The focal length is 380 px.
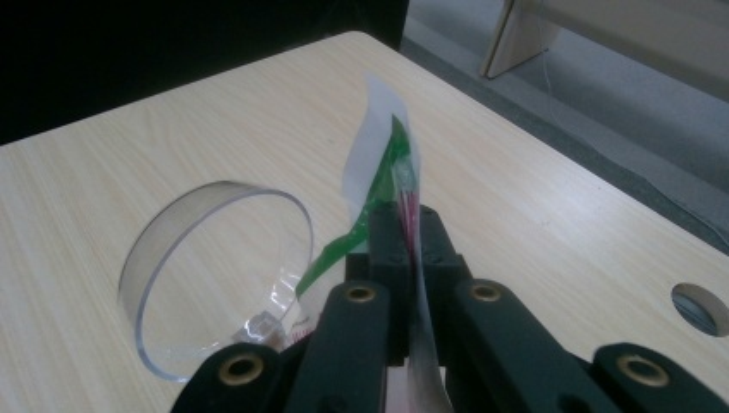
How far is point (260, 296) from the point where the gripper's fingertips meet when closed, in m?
0.21

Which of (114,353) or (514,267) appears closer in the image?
(114,353)

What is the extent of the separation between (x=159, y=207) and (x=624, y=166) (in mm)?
1622

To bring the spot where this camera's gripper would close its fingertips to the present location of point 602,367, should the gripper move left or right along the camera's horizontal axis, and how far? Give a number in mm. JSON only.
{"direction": "right", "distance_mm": 27}

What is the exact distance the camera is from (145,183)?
35.2 cm

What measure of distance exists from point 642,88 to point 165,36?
2.05 m

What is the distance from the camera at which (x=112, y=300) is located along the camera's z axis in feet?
0.92

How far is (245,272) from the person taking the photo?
0.30m

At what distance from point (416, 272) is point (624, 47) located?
165.0 cm

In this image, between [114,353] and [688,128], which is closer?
[114,353]

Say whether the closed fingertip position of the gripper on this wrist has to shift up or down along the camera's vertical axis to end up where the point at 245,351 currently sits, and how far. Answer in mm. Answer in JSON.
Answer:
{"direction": "down", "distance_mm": 17}

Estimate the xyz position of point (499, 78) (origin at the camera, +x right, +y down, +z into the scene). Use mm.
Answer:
(628, -593, 1727)

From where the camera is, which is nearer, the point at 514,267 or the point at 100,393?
the point at 100,393

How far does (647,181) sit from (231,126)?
154.7cm

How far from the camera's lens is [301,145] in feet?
1.33

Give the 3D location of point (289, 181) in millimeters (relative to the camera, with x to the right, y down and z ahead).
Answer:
(-73, -24, 370)

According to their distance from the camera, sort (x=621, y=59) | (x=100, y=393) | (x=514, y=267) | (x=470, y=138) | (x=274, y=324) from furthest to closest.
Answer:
(x=621, y=59)
(x=470, y=138)
(x=514, y=267)
(x=100, y=393)
(x=274, y=324)

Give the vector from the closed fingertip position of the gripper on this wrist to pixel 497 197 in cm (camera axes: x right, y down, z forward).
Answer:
(12.9, -1.6, 27.1)

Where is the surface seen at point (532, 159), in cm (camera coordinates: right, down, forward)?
(19.2, -5.4, 42.6)

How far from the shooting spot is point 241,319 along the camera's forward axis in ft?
0.92

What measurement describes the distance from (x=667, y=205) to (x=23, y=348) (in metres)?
1.69

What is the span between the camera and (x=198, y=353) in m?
0.26

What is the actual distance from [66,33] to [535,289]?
0.66 metres

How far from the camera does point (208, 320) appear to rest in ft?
0.91

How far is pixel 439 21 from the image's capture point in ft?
6.64

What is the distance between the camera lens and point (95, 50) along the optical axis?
0.54m

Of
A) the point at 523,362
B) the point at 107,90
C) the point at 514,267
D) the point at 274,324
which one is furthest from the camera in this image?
the point at 107,90
